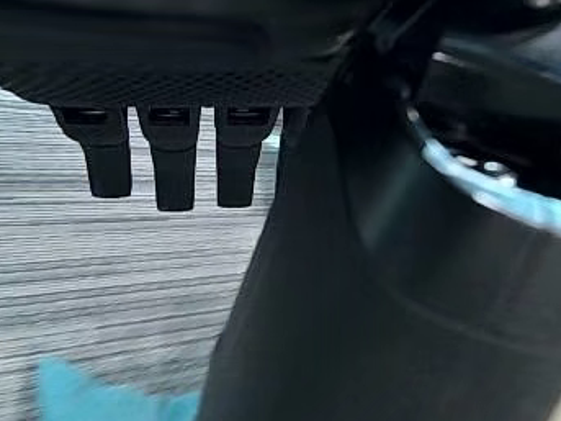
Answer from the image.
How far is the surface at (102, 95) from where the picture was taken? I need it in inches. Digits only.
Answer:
3.3
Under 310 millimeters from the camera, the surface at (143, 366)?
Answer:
no
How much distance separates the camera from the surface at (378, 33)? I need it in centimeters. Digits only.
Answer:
6.4
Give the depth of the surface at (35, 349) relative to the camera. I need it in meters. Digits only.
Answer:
0.539
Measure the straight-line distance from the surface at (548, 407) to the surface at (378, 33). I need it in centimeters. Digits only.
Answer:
5.7
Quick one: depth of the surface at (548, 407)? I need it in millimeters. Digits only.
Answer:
78
